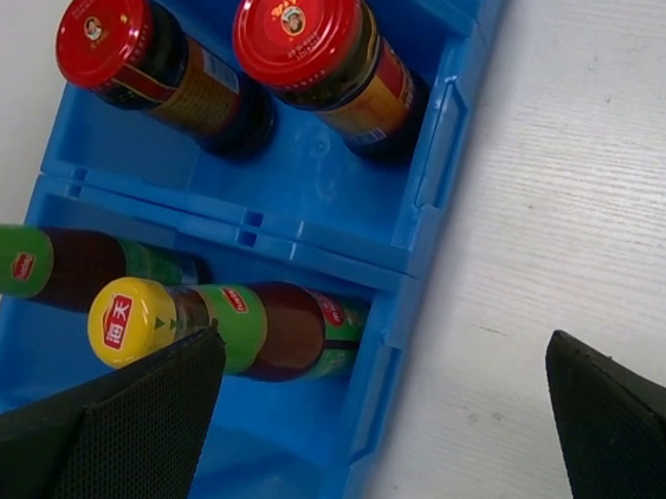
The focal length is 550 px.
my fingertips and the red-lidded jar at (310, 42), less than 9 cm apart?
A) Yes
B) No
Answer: B
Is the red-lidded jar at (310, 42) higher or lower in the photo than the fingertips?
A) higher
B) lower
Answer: A
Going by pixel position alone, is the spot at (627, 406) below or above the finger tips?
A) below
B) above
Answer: A
